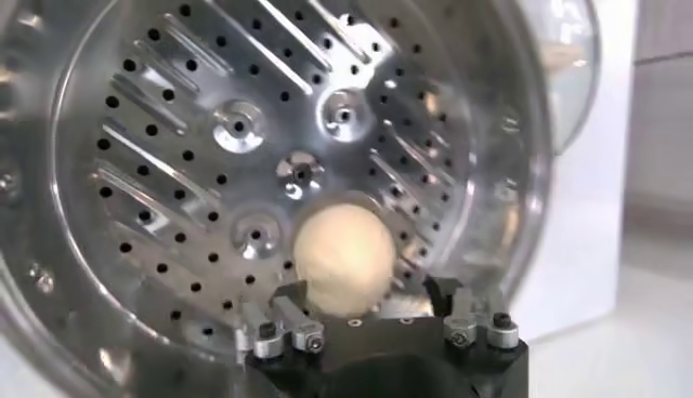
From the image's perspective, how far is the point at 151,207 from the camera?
0.216 m

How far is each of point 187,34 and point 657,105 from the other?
35.55 inches

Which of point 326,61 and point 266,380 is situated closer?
point 266,380

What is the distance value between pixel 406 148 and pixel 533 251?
11.1cm

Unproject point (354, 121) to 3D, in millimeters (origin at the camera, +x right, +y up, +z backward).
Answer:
(4, 58, -248)

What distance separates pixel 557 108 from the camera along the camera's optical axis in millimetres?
511

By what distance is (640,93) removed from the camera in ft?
2.422

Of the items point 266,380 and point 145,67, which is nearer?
point 266,380

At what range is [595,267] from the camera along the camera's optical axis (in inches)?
22.81

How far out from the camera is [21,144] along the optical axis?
0.581ft

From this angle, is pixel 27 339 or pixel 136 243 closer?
pixel 27 339

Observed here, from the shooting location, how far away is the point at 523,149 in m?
0.235

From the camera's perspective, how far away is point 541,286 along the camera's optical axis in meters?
0.548

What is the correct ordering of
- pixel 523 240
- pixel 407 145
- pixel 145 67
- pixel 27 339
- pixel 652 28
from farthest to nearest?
pixel 652 28, pixel 407 145, pixel 523 240, pixel 145 67, pixel 27 339

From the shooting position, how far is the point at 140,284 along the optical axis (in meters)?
0.220

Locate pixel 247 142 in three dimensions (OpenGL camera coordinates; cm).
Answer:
(-6.5, 4.1, -22.8)

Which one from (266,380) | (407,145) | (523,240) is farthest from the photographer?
(407,145)

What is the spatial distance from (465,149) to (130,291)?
0.248 metres

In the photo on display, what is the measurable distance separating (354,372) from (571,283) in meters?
0.563

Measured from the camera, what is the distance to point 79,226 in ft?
0.663

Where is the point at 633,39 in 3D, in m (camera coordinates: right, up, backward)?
(0.439, 0.257, -0.545)

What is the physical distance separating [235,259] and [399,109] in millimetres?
154

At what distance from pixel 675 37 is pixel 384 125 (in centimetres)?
78.0
